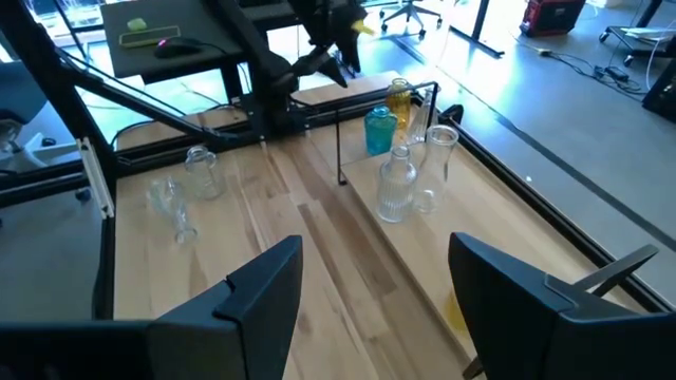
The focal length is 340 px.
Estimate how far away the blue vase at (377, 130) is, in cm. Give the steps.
True size ≈ 6.1 cm
Edge pixels: (364, 130), (394, 130)
Size in the image = 394 − 364 = 30 px
Depth = focal length × true size ÷ size in the image = 340 × 6.1 ÷ 30 = 69.1 cm
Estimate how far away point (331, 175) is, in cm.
71.2
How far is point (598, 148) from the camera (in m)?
2.173
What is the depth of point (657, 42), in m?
2.874
